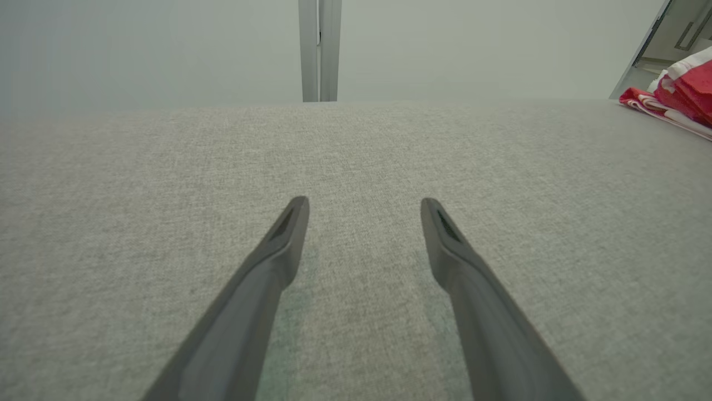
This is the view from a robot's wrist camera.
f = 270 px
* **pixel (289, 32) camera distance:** 49.5 cm
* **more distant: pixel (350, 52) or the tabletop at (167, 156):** pixel (350, 52)
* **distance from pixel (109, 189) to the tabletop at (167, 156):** 3.7 cm
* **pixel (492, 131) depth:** 23.2 cm
